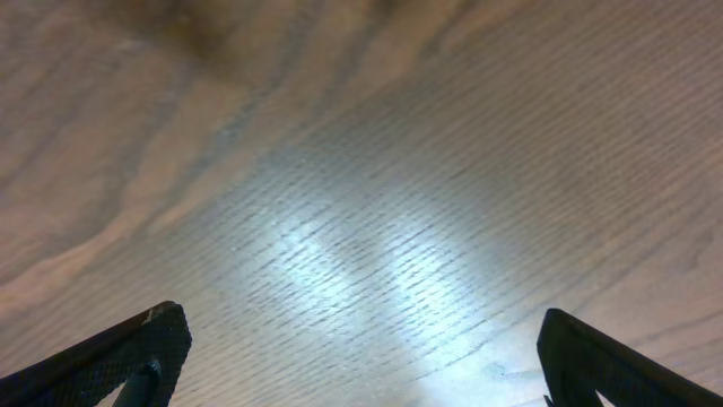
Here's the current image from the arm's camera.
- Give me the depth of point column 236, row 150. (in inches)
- 6.2 inches
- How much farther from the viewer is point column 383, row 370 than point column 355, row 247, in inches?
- 1.6 inches
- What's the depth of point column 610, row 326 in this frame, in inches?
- 8.9 inches
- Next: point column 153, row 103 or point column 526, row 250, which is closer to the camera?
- point column 153, row 103
